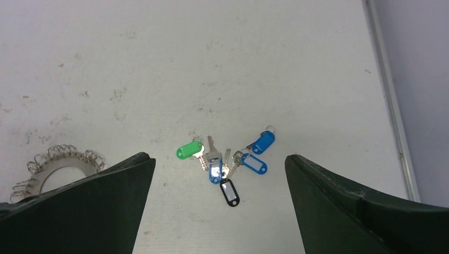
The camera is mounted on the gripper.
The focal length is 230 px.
if the hand moves 0.065 meters straight ahead, does it still fall short of the green-tagged key
[A] Yes
[B] No
A
What lateral offset do the fingertips have to make up to be aligned with the green-tagged key?
[A] 0.06 meters to the left
[B] 0.06 meters to the right
A
